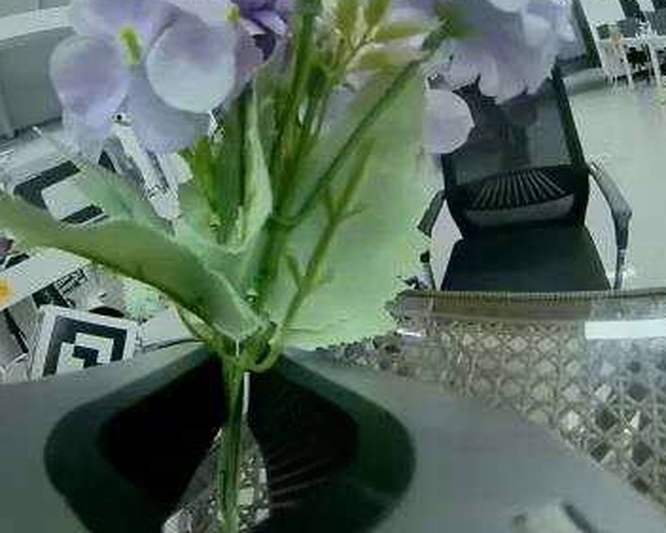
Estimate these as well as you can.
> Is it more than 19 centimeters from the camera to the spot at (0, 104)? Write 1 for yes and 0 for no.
1
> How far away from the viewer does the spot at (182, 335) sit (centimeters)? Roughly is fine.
About 79 centimeters.
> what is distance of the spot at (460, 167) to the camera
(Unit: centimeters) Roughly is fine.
About 100 centimeters.
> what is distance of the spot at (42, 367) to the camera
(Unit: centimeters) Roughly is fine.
About 13 centimeters.
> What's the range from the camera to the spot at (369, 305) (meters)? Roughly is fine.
About 0.11 meters.
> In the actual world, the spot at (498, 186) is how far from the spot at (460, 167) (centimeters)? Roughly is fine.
About 15 centimeters.
